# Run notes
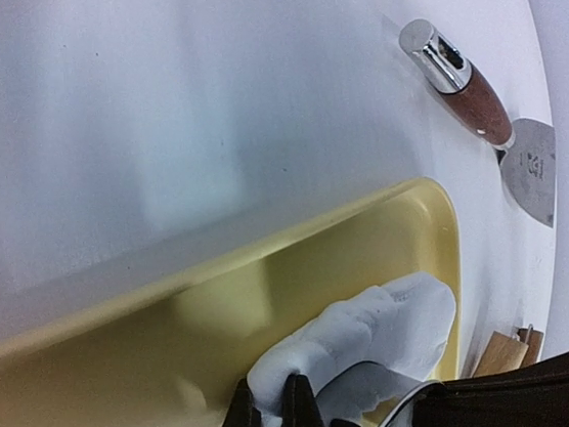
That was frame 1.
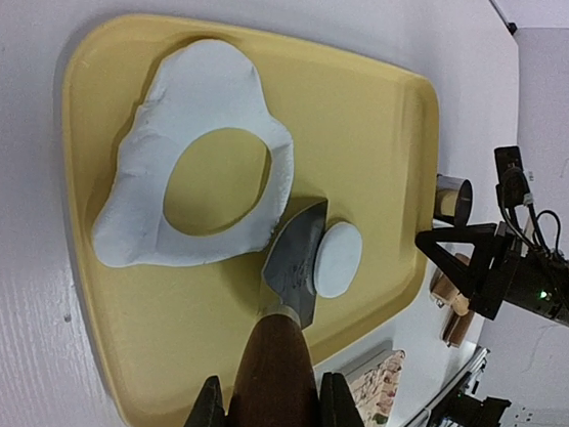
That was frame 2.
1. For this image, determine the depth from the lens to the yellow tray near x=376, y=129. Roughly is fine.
10 inches, roughly.
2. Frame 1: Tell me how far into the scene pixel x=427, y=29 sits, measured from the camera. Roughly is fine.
That's 5 inches.
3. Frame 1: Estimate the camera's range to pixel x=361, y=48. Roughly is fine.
That's 5 inches.
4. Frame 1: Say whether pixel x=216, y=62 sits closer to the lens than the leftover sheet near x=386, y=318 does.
Yes.
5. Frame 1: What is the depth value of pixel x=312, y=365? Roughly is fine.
4 inches.
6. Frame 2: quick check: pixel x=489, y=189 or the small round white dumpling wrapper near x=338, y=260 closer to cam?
The small round white dumpling wrapper near x=338, y=260, I think.
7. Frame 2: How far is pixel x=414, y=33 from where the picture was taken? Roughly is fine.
The depth is 11 inches.
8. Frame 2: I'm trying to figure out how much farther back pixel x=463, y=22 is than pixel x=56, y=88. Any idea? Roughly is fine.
Pixel x=463, y=22 is 9 inches farther back.
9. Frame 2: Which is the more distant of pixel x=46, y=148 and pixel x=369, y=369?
Pixel x=369, y=369 is further.
